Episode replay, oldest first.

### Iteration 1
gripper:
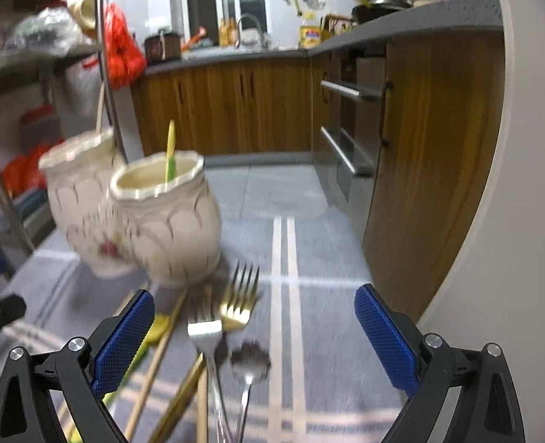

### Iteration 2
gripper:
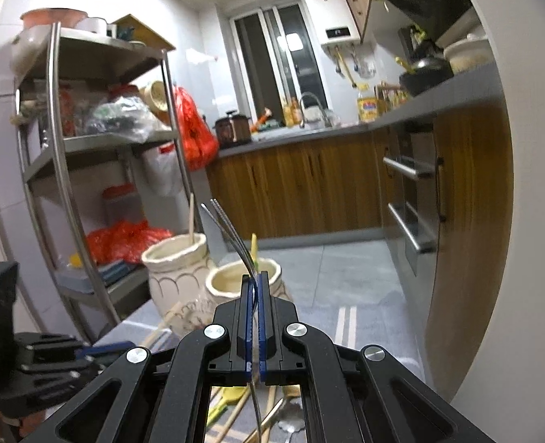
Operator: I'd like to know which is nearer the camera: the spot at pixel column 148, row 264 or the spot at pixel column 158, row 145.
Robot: The spot at pixel column 148, row 264.
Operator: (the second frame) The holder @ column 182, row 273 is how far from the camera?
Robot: ~9.8 inches.
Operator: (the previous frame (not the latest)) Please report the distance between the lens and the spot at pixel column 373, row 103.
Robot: ~21.2 inches.
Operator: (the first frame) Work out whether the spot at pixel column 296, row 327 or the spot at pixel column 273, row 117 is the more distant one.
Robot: The spot at pixel column 273, row 117.
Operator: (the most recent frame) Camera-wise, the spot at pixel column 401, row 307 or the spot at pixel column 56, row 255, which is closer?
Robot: The spot at pixel column 401, row 307.
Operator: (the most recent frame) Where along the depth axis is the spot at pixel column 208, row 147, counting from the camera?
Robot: ~61.3 inches.
